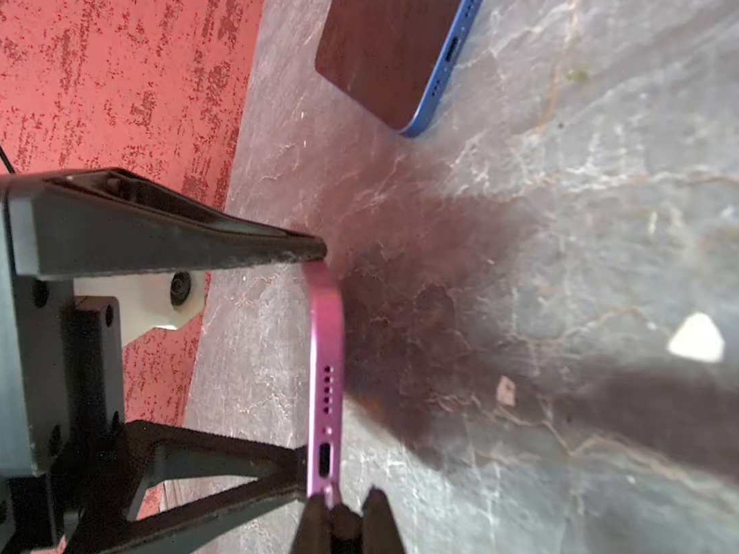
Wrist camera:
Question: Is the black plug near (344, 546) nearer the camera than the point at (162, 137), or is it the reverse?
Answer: The black plug near (344, 546)

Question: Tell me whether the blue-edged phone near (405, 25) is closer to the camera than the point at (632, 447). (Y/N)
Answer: N

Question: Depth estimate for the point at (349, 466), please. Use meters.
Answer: 0.191m

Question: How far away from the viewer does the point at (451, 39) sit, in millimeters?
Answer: 170mm

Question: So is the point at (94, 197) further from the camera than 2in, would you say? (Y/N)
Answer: Y

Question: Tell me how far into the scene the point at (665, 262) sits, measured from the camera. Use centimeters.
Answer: 10.0cm

